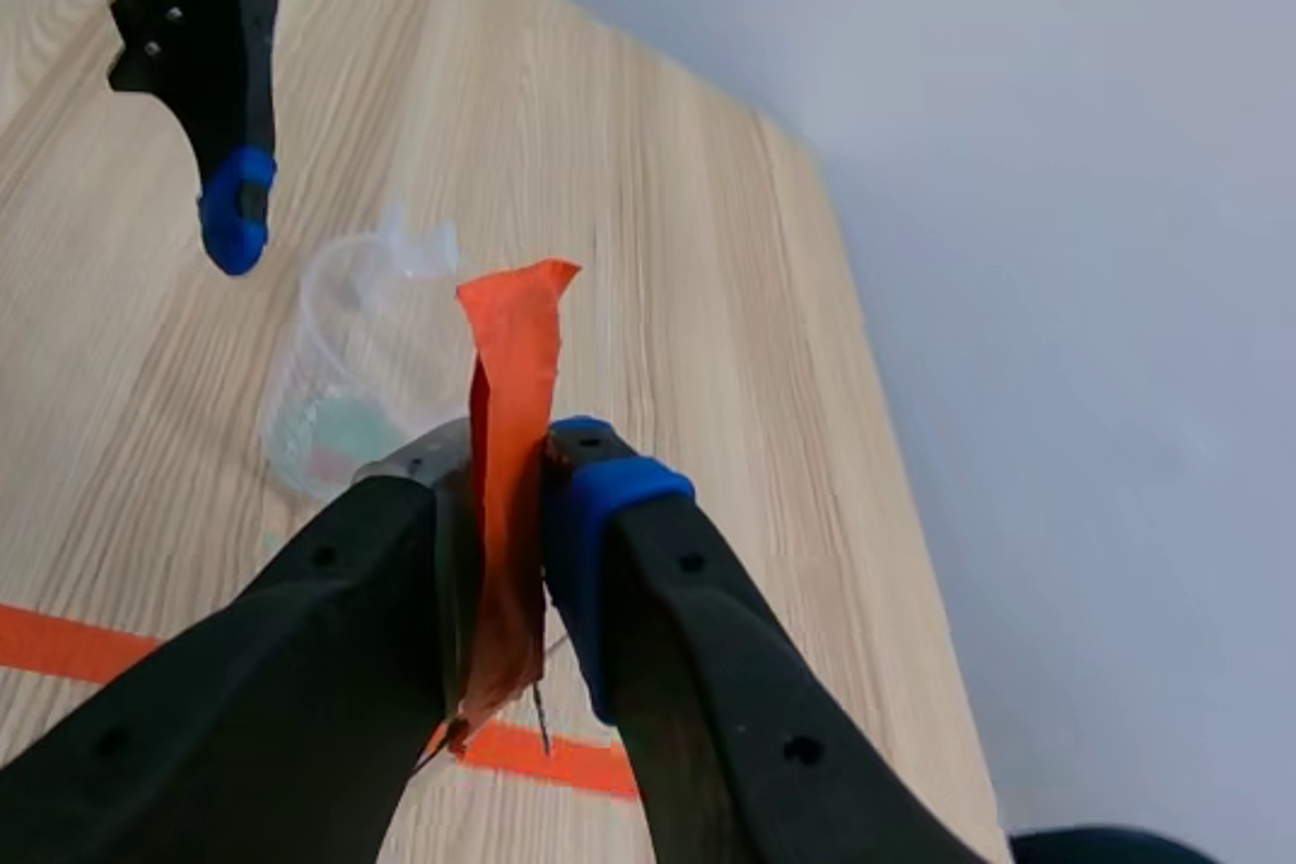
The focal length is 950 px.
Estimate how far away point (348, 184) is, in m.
0.519
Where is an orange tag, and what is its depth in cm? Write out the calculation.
Position in the image: (510, 307)
Opposite edges: (478, 726), (519, 271)
Size in the image = √((519 - 478)² + (726 - 271)²) = 457 px
Physical size ≈ 5.8 cm
Depth = focal length · physical size / size in the image = 950 · 5.8 / 457 = 12.1 cm
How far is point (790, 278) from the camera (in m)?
0.747
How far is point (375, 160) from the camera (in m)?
0.543
